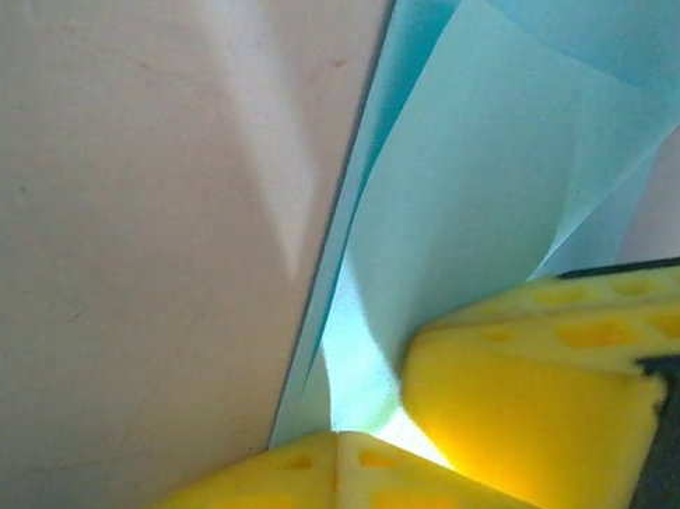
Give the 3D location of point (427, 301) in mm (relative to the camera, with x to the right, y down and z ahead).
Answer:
(15, 8, 96)

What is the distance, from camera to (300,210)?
2.79 inches

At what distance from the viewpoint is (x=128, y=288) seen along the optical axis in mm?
59

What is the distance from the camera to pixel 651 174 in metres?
0.138

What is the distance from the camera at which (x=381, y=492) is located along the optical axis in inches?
2.76

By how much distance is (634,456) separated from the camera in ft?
0.223

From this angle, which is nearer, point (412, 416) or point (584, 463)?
point (584, 463)

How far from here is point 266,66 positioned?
61 mm

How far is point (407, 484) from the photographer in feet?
0.235

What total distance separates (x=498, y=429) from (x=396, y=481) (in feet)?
0.062

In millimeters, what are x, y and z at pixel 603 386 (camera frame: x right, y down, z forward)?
(33, 17, 69)

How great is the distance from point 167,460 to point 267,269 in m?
0.029

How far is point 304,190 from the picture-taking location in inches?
2.77

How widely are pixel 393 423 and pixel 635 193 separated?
84 millimetres

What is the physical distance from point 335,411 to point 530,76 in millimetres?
64

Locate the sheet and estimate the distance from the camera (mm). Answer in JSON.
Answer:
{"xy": [507, 132], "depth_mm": 93}

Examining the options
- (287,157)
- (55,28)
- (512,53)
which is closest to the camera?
(55,28)

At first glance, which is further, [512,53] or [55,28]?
[512,53]
